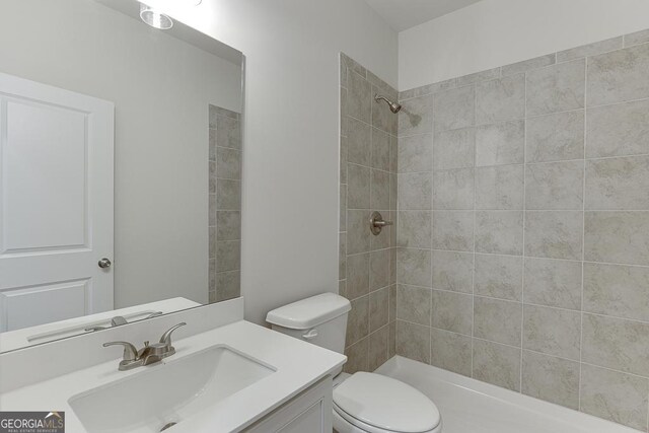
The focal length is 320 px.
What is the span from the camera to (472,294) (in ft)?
6.68

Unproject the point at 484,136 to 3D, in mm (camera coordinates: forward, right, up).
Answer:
(1976, 991, 497)

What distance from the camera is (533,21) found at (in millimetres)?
1835

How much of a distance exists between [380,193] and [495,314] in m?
1.03

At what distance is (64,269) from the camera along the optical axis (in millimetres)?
876

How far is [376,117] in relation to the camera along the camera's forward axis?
6.86 ft

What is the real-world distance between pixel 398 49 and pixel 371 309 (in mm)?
1872

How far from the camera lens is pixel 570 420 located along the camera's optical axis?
5.65 ft

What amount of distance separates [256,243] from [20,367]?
78cm

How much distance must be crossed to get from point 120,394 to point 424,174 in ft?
6.56

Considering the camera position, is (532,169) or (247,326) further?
(532,169)

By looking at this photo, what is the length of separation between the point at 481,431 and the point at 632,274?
1117 mm

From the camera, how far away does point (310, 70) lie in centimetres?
160

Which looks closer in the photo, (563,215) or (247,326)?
(247,326)

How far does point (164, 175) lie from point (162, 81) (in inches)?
12.5

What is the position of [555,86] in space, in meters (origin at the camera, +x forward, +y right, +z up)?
(1.76, 1.27, 0.72)

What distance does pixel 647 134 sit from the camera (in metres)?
1.53

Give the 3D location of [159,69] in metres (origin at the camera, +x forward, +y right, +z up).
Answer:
(1.07, -0.55, 0.49)

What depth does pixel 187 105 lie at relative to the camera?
3.75 ft

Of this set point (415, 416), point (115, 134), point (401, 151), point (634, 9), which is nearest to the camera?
point (115, 134)

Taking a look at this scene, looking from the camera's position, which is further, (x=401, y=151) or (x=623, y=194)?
(x=401, y=151)

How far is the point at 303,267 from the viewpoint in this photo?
1.59 meters

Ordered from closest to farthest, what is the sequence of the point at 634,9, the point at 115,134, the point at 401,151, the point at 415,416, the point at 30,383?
the point at 30,383 < the point at 115,134 < the point at 415,416 < the point at 634,9 < the point at 401,151
